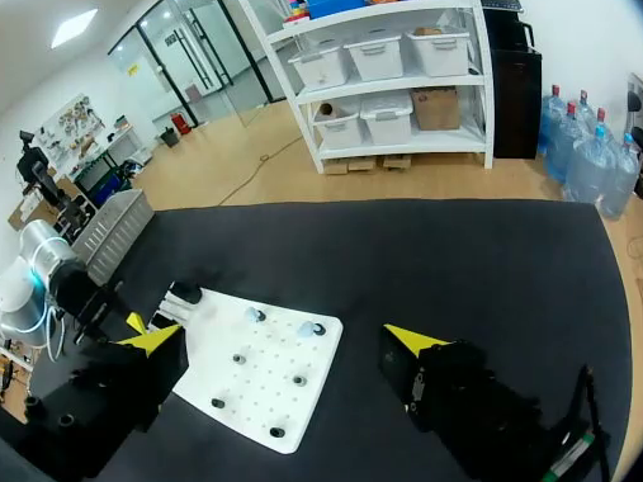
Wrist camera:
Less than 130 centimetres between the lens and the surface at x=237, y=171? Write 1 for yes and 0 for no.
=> 0
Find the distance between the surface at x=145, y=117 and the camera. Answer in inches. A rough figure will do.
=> 140 inches.
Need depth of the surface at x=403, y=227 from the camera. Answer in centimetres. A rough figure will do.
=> 35 centimetres.
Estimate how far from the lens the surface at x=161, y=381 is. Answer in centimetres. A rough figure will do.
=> 7 centimetres.
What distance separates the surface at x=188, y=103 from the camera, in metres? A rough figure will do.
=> 3.53 metres.
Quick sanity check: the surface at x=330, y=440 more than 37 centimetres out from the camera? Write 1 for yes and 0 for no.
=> 0
